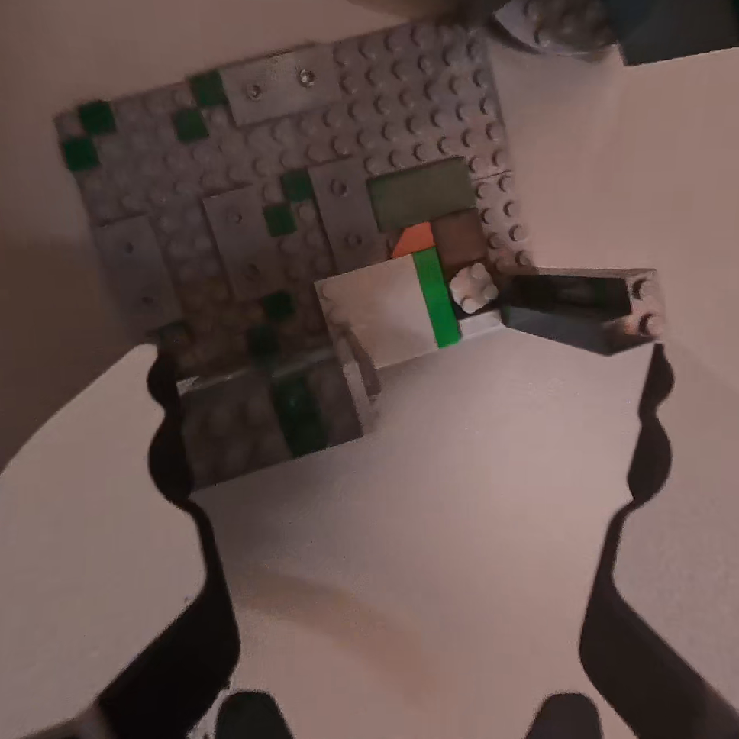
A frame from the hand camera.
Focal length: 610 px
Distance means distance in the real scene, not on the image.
The distance from the spot at [695, 489] to the spot at [337, 323] is 13 cm.
Of the pair the spot at [379, 230] and the spot at [704, 602], the one farther out is the spot at [379, 230].
The distance between the lens and the spot at [463, 82] is 19 cm.
Checking the spot at [334, 485] against the spot at [659, 679], the one with less depth is the spot at [659, 679].
